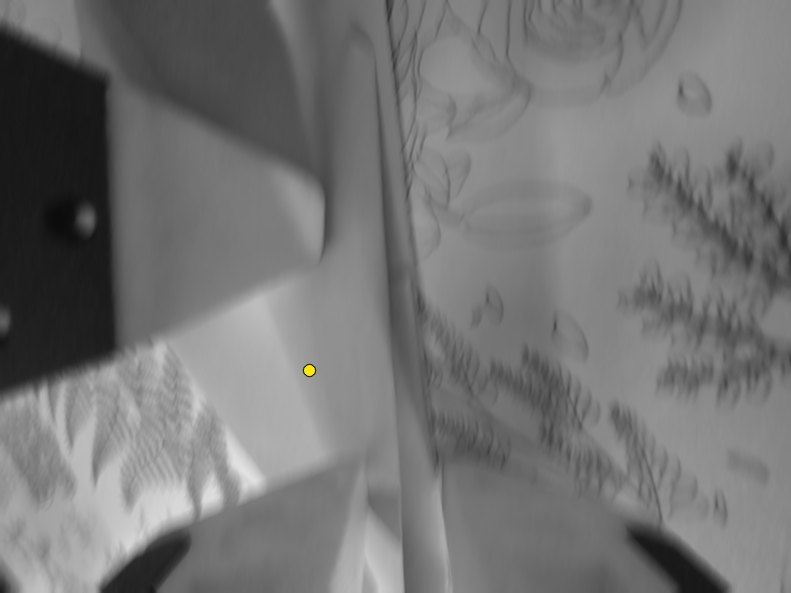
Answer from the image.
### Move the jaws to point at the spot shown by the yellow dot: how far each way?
Left 0.02 metres, up 0.01 metres.

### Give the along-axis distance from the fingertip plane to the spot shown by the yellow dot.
0.02 metres.

